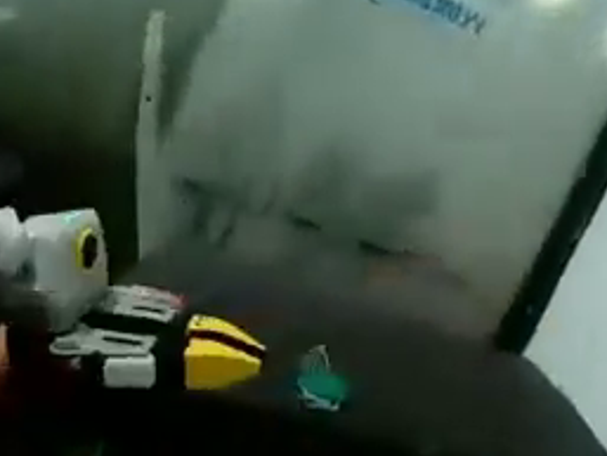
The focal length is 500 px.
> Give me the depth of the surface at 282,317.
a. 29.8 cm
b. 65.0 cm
b. 65.0 cm
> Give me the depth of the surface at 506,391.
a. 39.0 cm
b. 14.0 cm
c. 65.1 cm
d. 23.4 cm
c. 65.1 cm
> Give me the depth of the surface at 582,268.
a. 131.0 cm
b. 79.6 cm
b. 79.6 cm
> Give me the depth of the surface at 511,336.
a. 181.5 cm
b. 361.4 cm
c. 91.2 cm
c. 91.2 cm
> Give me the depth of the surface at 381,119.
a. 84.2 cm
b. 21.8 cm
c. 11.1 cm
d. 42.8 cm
a. 84.2 cm
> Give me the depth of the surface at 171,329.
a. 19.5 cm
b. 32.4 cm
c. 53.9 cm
b. 32.4 cm
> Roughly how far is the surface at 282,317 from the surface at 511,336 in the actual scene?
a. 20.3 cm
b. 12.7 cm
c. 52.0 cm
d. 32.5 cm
c. 52.0 cm
